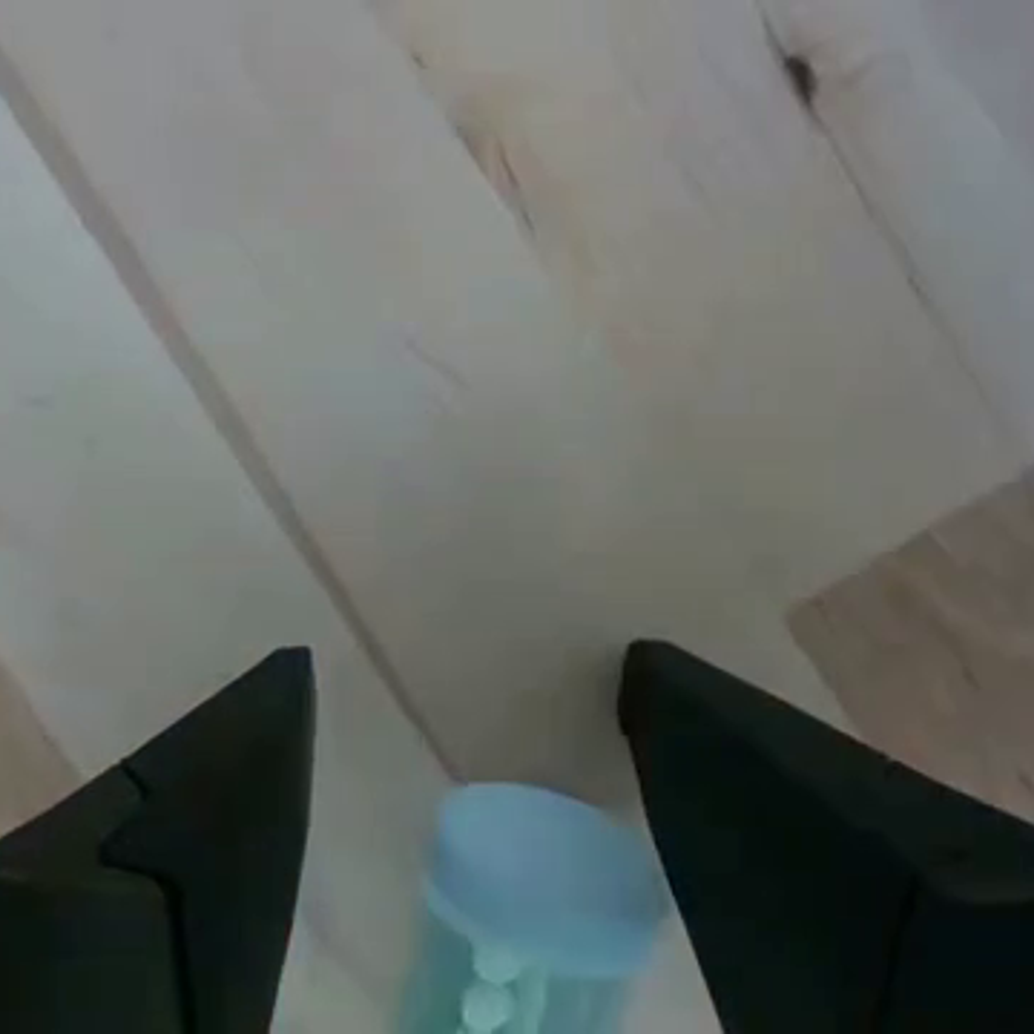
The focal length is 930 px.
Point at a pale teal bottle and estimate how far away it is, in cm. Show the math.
Pixel: (544, 880)
Edges: (425, 902), (654, 944)
Size in pixels = √((654 - 425)² + (944 - 902)²) = 233 px
Actual size ≈ 2.8 cm
Distance = focal length × actual size / size in pixels = 930 × 2.8 / 233 = 11.2 cm
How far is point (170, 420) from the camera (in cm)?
11.8
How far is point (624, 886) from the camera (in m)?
0.110
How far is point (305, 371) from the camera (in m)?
0.114
